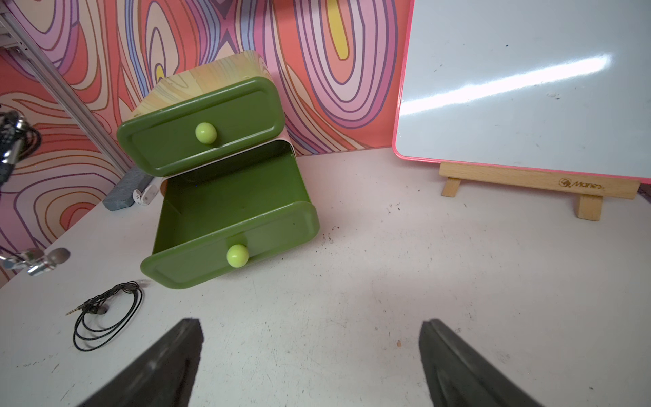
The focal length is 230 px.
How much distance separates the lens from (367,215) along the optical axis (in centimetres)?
38.8

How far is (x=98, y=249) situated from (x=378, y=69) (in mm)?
699

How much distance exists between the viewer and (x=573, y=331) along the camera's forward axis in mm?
222

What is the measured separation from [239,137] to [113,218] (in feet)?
1.638

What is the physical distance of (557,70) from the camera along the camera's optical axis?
0.276m

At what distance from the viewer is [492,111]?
315 mm

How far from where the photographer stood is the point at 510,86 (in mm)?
302

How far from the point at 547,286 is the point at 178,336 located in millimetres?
356

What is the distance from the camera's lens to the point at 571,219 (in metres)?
0.300

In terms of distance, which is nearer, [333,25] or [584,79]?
[584,79]

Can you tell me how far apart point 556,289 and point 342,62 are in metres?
0.464

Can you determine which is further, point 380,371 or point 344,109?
point 344,109

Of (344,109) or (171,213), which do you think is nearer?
(171,213)

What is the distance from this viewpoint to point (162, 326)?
332 mm

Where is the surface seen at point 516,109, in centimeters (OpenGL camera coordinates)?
(26.9, 11.6, -30.2)

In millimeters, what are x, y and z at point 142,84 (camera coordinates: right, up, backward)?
(-438, 281, -581)

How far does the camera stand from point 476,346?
9.09 inches

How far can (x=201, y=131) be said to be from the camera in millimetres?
283

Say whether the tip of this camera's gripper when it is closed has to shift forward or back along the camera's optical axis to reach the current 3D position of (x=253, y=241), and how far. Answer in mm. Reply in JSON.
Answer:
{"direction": "forward", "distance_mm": 177}

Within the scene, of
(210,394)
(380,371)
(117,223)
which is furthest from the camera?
(117,223)

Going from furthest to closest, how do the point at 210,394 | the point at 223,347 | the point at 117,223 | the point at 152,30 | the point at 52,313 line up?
the point at 117,223, the point at 152,30, the point at 52,313, the point at 223,347, the point at 210,394

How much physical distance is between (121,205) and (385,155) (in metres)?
0.676

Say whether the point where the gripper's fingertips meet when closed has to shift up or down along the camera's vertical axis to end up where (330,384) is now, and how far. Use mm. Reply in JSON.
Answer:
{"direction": "down", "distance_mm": 126}

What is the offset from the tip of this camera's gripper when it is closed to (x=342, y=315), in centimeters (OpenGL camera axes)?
(3.4, -8.0, -18.8)

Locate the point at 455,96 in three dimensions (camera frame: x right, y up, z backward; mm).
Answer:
(208, 146, -335)

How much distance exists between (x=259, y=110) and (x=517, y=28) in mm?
345

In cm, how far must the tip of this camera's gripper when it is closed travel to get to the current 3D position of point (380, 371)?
19.1
